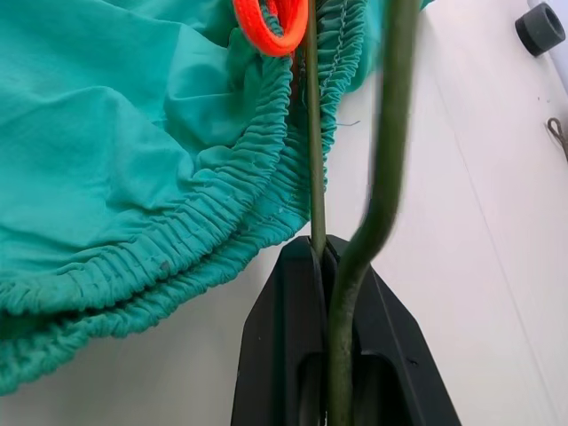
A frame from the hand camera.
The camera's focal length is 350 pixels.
what depth is the point at (330, 343) at
Answer:
about 6.2 centimetres
what depth is the point at (507, 232) at
Answer:
about 29.8 centimetres
what depth is the point at (169, 258) at
Answer:
about 7.9 centimetres
what depth is the point at (551, 40) at
Answer:
about 47.4 centimetres
what depth is the point at (224, 96) at
Answer:
about 11.4 centimetres
what depth is the point at (280, 99) at
Answer:
about 9.1 centimetres
Given 10 centimetres, is the point at (114, 259) nearer the camera than that?
Answer:
yes
